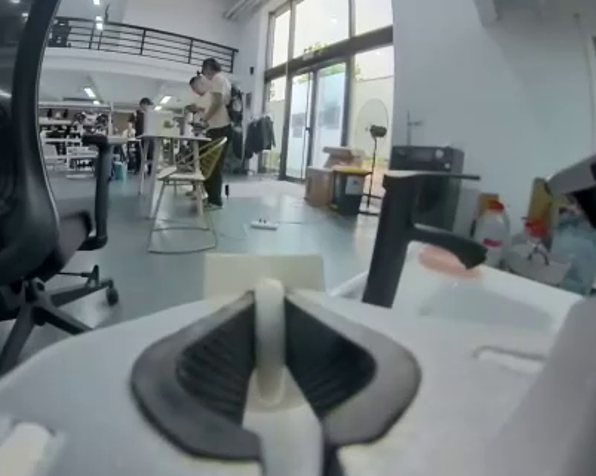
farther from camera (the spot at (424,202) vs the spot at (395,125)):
spot at (395,125)
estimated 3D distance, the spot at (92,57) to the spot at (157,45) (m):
1.56
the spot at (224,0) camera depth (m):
3.63
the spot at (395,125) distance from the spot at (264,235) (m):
2.25
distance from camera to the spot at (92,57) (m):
2.43
